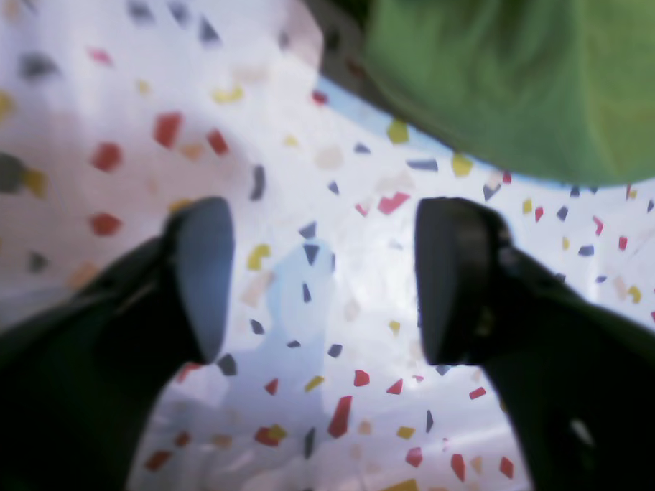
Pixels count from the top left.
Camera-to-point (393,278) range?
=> 18.7 cm
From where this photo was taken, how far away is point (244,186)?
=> 16.3 cm
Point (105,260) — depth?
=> 15.2 cm
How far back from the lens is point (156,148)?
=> 15.3 cm
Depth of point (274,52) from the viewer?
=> 16.1 cm
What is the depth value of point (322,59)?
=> 16.7 cm
